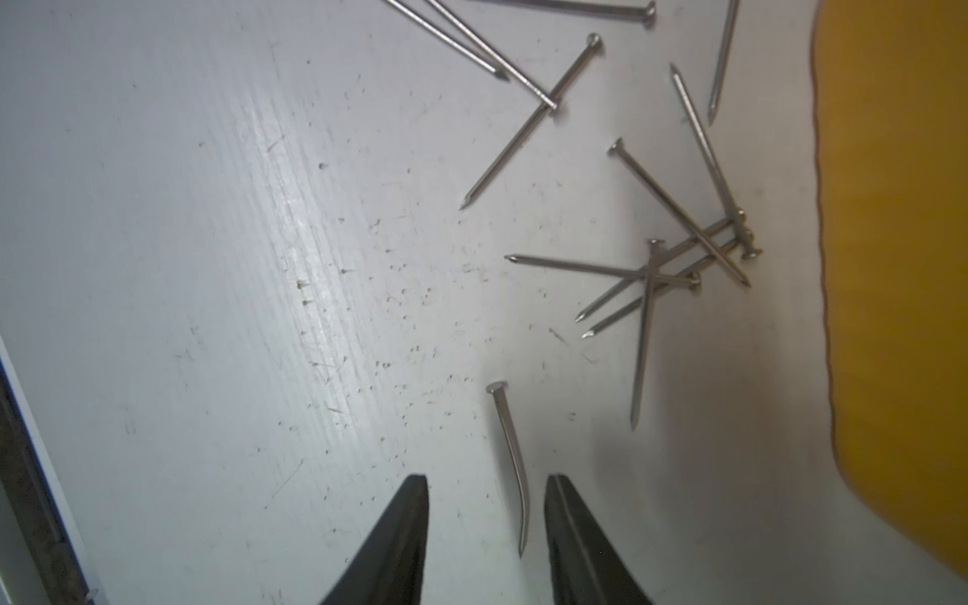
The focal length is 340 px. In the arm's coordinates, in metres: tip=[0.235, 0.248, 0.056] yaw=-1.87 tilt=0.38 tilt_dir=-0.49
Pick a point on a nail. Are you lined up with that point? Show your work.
Nail: pixel (495, 387)
Where the gripper would land: (479, 421)
Offset right in the picture ≈ 0.006 m
Offset up in the picture ≈ 0.014 m
Picture right, in the arm's axes = (cos(yaw), sin(yaw)) = (cos(-1.87), sin(-1.87)) = (-0.295, -0.956)
Picture up, in the arm's axes = (-sin(yaw), cos(yaw)) = (0.956, -0.295)
Move = offset right · picture right + offset up · picture up = 0.006 · (-0.295, -0.956) + 0.014 · (0.956, -0.295) = (0.012, -0.010) m
New position = tip + move = (0.235, 0.248) + (0.012, -0.010) = (0.247, 0.238) m
Length of the move = √(0.012² + (-0.010)²) = 0.016 m
Lined up (within 0.02 m)? 0.016 < 0.02, so yes
